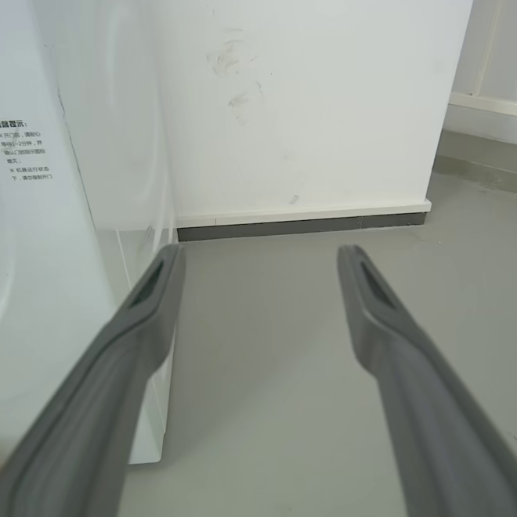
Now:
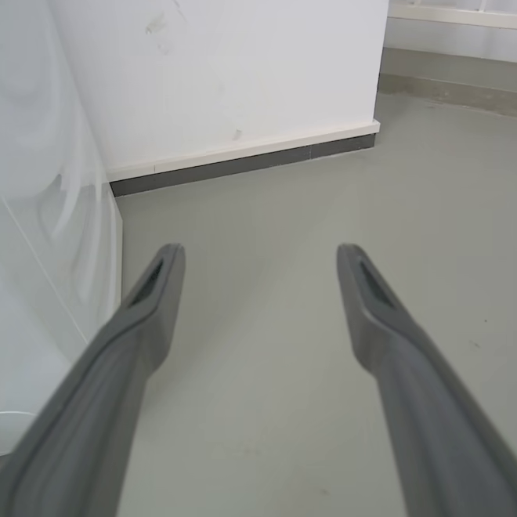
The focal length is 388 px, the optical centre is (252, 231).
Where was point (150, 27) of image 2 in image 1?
[235, 102]
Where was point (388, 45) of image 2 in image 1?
[447, 128]
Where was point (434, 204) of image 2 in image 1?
[479, 287]
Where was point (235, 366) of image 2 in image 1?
[273, 417]
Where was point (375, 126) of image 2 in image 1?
[426, 205]
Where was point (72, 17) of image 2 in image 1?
[171, 89]
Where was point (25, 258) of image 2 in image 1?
[125, 294]
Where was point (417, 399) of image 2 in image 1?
on the gripper
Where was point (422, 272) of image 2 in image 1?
[462, 354]
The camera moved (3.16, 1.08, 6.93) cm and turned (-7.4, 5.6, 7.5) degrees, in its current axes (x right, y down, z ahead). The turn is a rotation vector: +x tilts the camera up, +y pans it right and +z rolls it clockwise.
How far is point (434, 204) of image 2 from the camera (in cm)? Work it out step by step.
In image 1: (479, 287)
Lens distortion: small
Without the rotation = (479, 287) rotated by (7.4, -5.6, -7.5) degrees = (432, 209)
Parallax in y = 209 - 204 = 5 px, too small to triangulate
Depth by eye ~ 84.9 cm
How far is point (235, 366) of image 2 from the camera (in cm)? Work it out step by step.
In image 1: (273, 417)
Lens distortion: small
Without the rotation = (273, 417) rotated by (7.4, -5.6, -7.5) degrees = (255, 357)
Parallax in x = 255 - 235 = 20 px
Pixels from centre = 255 - 252 = 3 px
Depth = (focal length * move right - pixels from centre * move ahead) / parallax = (388 * 3.16 - 3 * 6.93) / 20 = (1226.08 - 20.79) / 20 = 1205.29 / 20 = 60.3 cm
